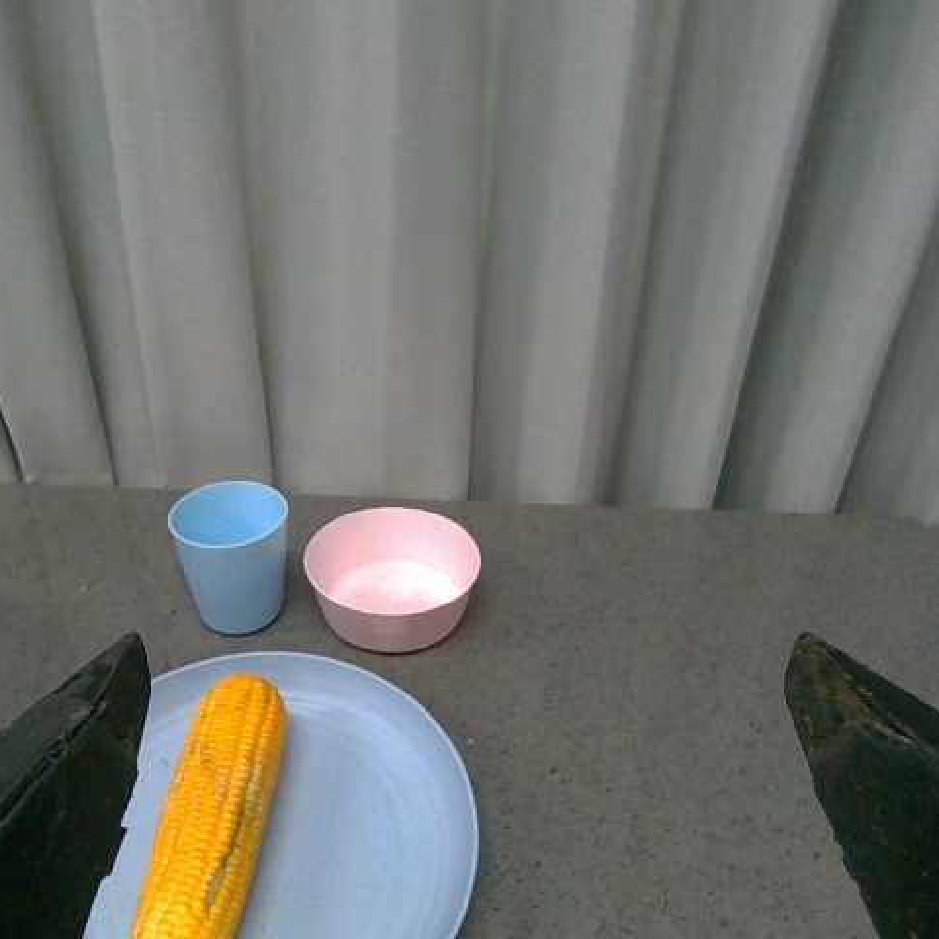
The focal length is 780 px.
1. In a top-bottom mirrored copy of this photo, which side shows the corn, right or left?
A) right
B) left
B
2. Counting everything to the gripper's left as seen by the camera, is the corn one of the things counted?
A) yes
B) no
A
